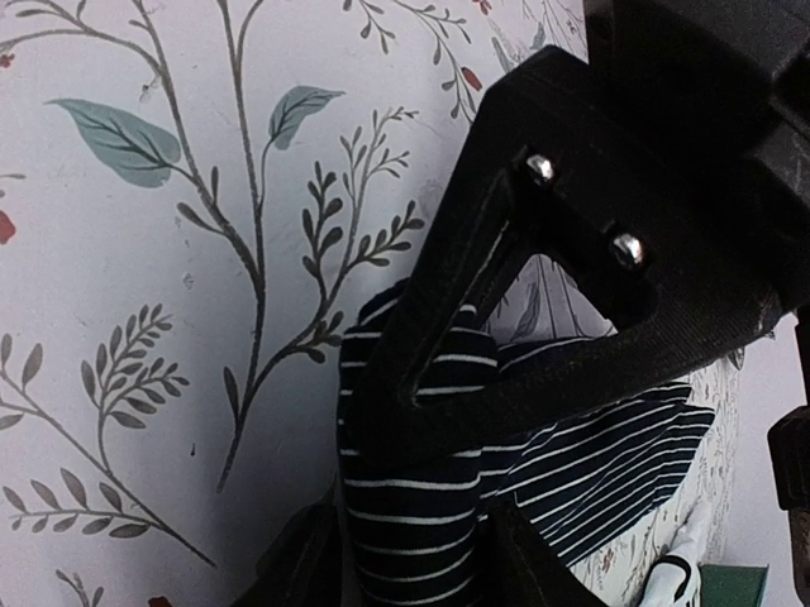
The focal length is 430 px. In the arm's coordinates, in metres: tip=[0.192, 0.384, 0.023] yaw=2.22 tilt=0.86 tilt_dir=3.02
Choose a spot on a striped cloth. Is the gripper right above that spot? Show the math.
Striped cloth: at (586, 474)
Where the gripper would land: (412, 520)
Error right in the picture: about 0.082 m
Error up in the picture: about -0.007 m, after correcting for the viewing angle (in raw pixels, the point is above the landing spot)
Picture right, in the arm's axes = (cos(yaw), sin(yaw)) = (cos(2.22), sin(2.22)) = (-0.605, 0.797)
Picture up, in the arm's axes = (-sin(yaw), cos(yaw)) = (-0.797, -0.605)
Move = error right * picture right + error up * picture up = 0.082 * (-0.605, 0.797) + (-0.007) * (-0.797, -0.605) = (-0.044, 0.070) m
Target = tip + move = (0.192, 0.384) + (-0.044, 0.070) = (0.148, 0.454) m
Distance to move = sqrt((-0.044)^2 + 0.070^2) = 0.083 m
Lined up (within 0.02 m)? 0.083 >= 0.02, so no
